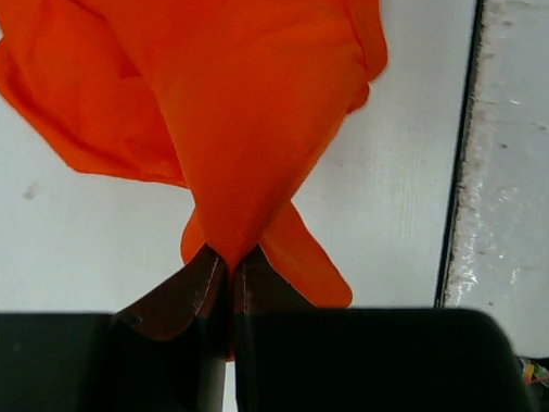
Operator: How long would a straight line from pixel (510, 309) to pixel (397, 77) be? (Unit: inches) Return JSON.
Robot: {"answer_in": 10.2}
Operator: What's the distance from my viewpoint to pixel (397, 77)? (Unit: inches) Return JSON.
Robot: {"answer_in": 15.9}
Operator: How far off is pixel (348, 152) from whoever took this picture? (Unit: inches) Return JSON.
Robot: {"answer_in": 16.6}
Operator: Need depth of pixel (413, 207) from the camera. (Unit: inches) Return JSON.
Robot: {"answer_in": 16.9}
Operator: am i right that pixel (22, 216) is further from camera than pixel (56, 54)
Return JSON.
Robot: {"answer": true}
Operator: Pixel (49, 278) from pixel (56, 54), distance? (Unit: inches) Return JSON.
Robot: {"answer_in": 9.7}
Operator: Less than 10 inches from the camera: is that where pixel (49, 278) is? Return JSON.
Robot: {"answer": false}
